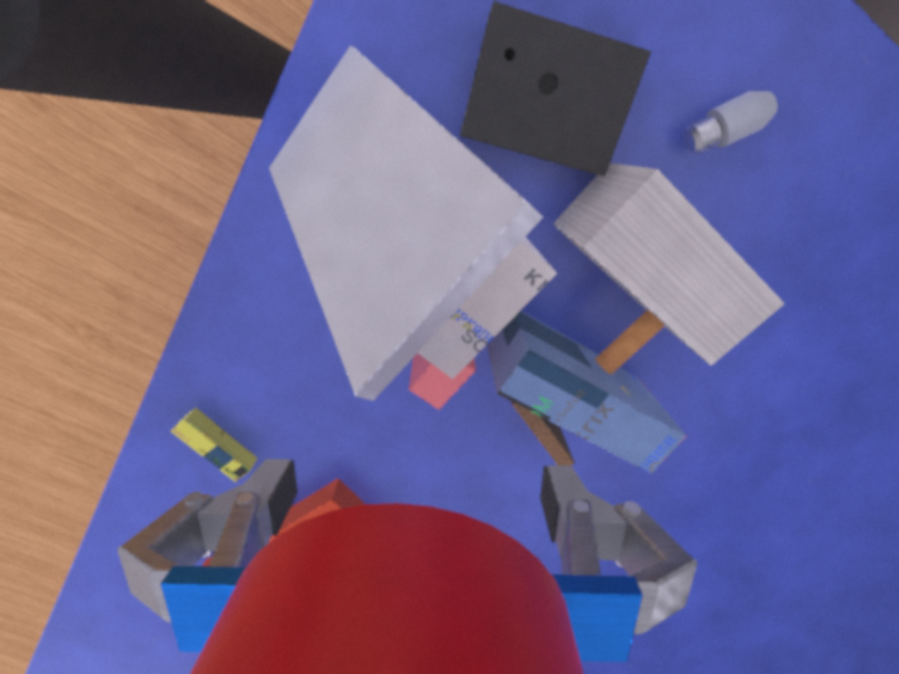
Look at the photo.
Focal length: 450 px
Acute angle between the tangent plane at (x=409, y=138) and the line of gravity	32°
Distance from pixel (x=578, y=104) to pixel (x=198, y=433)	29.4 cm
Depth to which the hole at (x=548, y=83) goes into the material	0.4 cm
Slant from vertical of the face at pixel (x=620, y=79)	90°
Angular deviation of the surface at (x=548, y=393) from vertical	90°
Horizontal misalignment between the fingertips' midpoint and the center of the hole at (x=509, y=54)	14.9 cm
